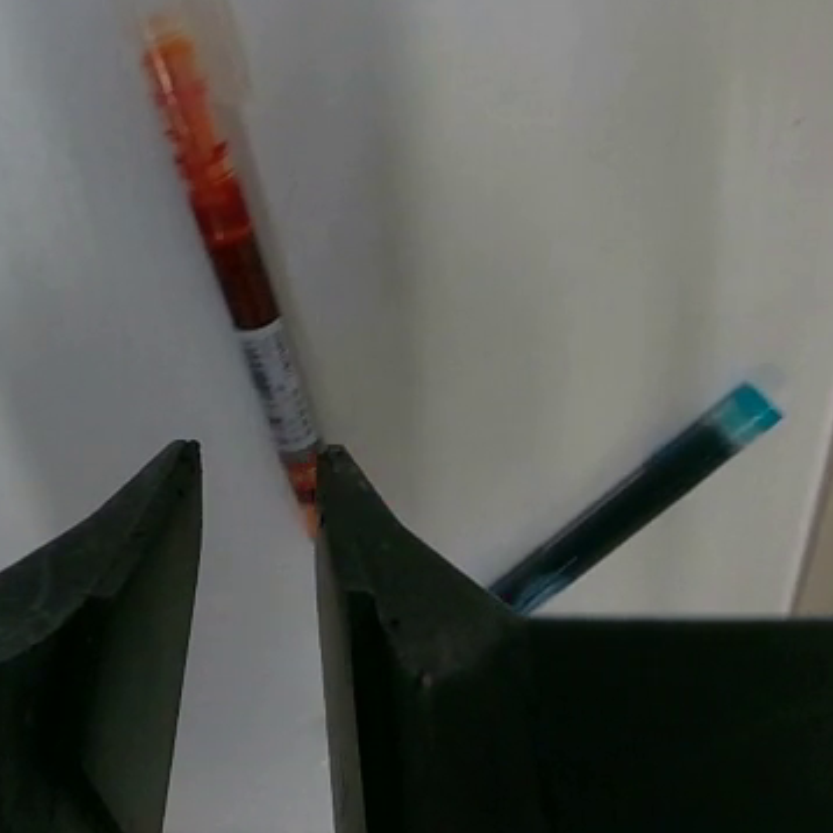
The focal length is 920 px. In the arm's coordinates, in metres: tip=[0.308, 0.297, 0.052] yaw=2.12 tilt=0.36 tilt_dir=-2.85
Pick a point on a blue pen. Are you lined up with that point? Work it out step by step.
Blue pen: at (743, 415)
Going straight down, the gripper lands at: (246, 366)
Gap right in the image ≈ 0.106 m
Gap up in the image ≈ -0.019 m
Image right, in the arm's axes = (cos(yaw), sin(yaw)) = (cos(2.12), sin(2.12)) = (-0.522, 0.853)
Image up, in the arm's axes = (-sin(yaw), cos(yaw)) = (-0.853, -0.522)
Move = gap right · image right + gap up · image up = 0.106 · (-0.522, 0.853) + (-0.019) · (-0.853, -0.522) = (-0.039, 0.100) m
Goal = tip + move = (0.308, 0.297) + (-0.039, 0.100) = (0.269, 0.397) m
Length of the move = √((-0.039)² + 0.100²) = 0.107 m
Lined up (within 0.02 m)? 0.107 ≥ 0.02, so no
